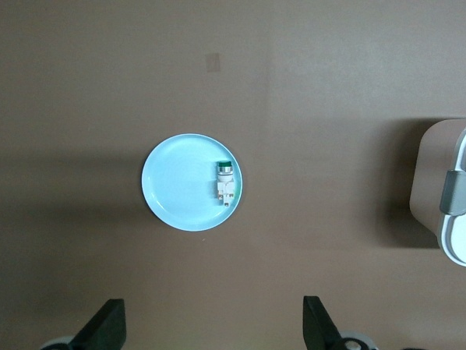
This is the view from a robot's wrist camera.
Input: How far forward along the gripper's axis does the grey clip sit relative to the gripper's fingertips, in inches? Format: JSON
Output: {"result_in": 10.5}
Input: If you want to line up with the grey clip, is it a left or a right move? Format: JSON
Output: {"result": "right"}
